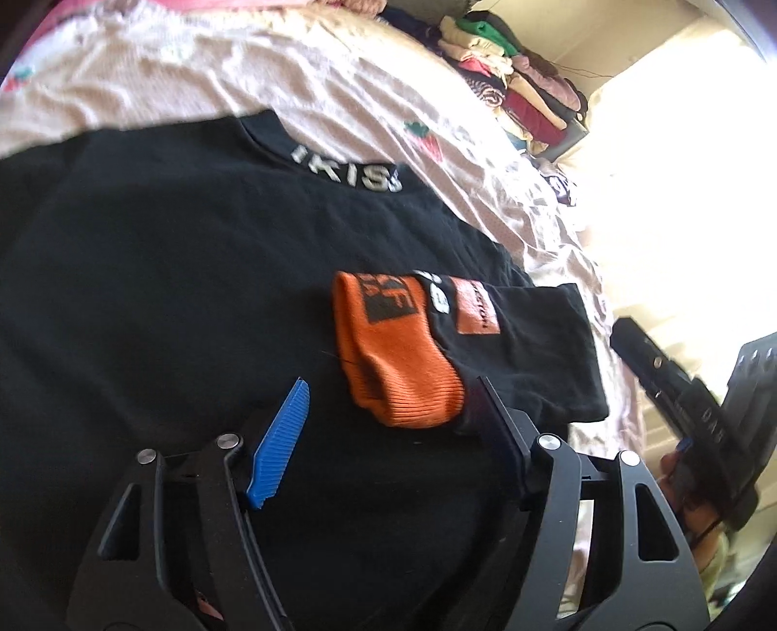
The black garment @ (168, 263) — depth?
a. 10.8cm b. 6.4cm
a
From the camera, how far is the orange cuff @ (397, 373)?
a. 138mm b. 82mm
a
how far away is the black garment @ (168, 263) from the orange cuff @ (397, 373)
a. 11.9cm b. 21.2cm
a
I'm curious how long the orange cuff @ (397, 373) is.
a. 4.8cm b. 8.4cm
b
